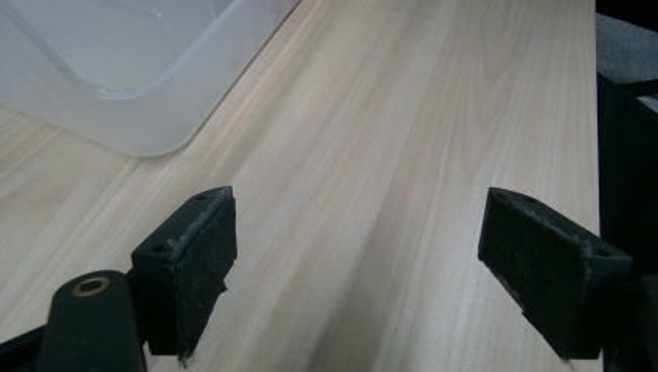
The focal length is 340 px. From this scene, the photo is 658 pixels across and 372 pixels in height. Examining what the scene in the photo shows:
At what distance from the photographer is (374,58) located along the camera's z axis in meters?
0.213

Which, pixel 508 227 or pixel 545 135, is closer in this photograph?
pixel 508 227

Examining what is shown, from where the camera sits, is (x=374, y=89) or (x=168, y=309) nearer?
(x=168, y=309)

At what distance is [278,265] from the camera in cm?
14.3

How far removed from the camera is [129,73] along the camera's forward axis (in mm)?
186

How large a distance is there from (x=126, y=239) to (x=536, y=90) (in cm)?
24.4

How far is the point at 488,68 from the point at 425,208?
0.389 ft

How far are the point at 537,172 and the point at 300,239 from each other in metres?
0.133

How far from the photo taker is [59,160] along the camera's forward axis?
157 mm

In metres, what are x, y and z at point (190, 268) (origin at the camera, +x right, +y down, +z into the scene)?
(-0.028, 0.017, 0.069)

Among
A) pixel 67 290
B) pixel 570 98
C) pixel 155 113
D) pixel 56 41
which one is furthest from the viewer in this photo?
pixel 570 98

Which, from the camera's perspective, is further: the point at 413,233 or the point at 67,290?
the point at 413,233

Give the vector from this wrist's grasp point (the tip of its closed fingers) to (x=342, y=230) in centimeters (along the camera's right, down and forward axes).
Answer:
(-0.4, 1.3, 4.0)

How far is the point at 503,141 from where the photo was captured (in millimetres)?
189

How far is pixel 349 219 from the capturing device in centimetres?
15.7

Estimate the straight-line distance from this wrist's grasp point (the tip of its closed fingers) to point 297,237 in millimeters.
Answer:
46

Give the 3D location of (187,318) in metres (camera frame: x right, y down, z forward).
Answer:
(-0.029, 0.027, 0.068)

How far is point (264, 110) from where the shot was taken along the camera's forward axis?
0.183m

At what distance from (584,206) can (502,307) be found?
0.248 ft

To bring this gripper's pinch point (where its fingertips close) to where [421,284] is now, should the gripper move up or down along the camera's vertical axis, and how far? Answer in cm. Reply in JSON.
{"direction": "down", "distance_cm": 3.5}

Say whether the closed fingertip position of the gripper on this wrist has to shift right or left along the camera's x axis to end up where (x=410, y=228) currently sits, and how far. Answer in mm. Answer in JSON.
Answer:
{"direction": "right", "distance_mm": 28}

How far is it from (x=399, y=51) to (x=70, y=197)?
198mm

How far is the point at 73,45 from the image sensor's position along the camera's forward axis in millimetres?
192

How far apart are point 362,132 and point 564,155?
11.5 centimetres

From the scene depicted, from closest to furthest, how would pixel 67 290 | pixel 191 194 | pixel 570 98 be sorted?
1. pixel 67 290
2. pixel 191 194
3. pixel 570 98

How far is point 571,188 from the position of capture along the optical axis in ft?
0.582

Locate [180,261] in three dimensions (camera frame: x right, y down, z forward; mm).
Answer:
(-29, 15, 65)
